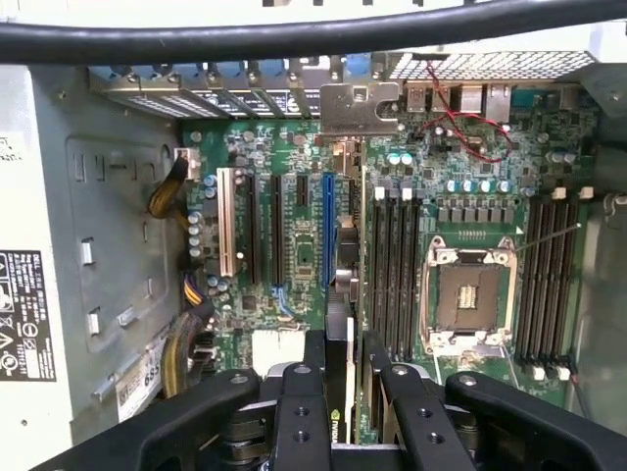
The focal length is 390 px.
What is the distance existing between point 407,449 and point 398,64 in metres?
0.197

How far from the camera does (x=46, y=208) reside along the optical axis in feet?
0.552

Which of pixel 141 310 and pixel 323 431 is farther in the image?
pixel 141 310

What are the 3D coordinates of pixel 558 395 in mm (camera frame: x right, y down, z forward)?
(213, 135, 330)

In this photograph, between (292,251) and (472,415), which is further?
(292,251)

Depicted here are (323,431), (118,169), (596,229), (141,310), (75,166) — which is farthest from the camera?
(596,229)

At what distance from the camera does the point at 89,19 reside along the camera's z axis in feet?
0.486

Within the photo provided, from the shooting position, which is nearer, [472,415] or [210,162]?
[472,415]

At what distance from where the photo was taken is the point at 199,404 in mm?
90

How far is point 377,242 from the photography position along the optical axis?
30.9cm

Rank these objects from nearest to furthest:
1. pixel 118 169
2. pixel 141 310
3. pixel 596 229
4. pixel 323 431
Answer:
pixel 323 431 → pixel 118 169 → pixel 141 310 → pixel 596 229

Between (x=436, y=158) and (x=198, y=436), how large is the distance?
267 mm

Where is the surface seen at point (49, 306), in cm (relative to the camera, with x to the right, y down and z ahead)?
(-12.1, 3.1, 17.6)

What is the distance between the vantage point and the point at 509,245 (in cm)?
30.9

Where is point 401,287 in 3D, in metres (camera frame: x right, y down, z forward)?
(0.072, 0.039, 0.315)

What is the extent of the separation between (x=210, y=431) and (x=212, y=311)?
0.607 feet

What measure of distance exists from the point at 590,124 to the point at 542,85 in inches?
2.37

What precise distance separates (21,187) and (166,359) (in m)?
0.133

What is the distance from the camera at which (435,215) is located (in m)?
0.307

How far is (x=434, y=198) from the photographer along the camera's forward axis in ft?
1.001

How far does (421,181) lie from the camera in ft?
0.996

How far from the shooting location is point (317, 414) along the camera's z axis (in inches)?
3.38

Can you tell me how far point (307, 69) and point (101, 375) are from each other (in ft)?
0.643
